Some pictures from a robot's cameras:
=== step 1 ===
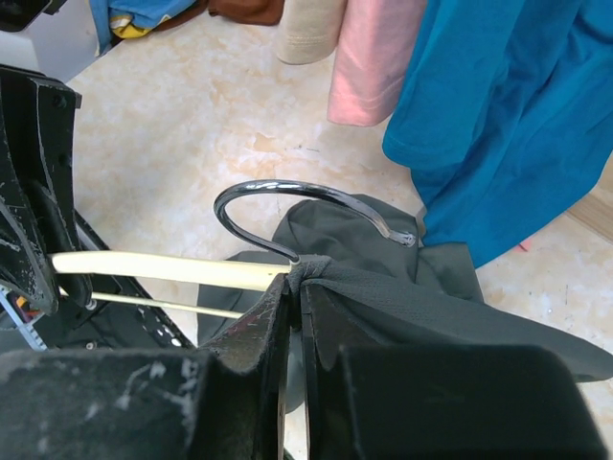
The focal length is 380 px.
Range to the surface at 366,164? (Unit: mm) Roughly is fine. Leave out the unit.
497
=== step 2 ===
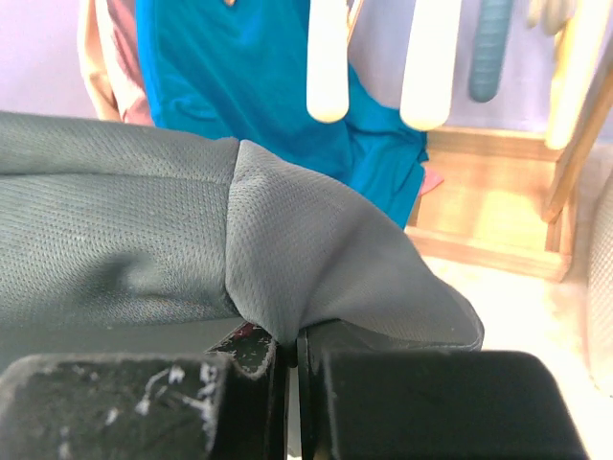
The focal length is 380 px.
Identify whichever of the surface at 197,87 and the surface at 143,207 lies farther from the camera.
surface at 197,87
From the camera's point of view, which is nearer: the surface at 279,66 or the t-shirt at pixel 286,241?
t-shirt at pixel 286,241
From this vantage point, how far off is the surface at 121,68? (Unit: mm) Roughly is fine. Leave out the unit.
318
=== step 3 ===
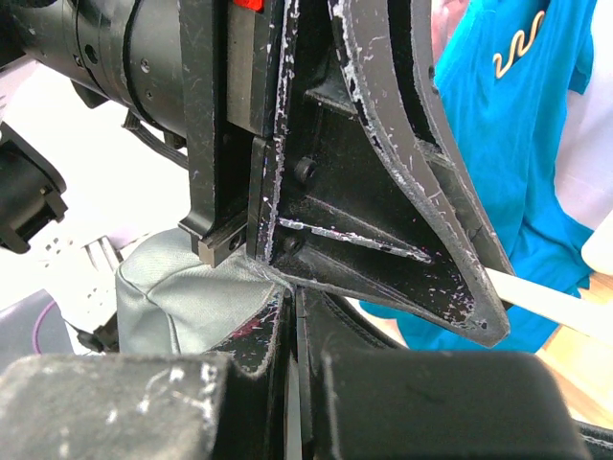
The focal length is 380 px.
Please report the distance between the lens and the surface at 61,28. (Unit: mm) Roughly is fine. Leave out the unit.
129
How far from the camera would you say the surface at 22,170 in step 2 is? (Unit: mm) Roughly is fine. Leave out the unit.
113
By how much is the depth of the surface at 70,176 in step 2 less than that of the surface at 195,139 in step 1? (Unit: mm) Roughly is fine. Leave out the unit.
418
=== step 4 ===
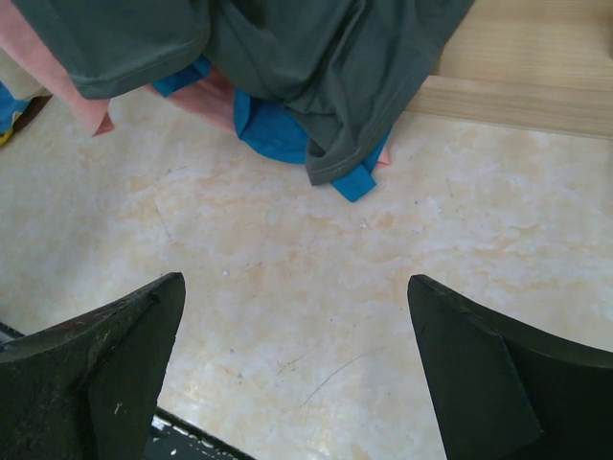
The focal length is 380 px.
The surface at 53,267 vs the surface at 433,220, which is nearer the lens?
surface at 433,220
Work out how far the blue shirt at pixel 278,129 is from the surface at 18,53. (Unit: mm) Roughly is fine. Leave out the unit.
242
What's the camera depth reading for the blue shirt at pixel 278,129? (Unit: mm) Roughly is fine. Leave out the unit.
435
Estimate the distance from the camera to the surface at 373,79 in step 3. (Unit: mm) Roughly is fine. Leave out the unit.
83
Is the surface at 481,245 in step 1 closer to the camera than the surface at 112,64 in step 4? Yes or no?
no
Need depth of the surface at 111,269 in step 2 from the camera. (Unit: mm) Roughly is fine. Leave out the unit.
110
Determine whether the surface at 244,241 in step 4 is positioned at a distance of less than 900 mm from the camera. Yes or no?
yes
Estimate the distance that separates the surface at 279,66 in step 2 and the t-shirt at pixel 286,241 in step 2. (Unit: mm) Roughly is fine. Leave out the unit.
450
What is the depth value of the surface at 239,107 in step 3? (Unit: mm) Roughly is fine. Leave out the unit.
98
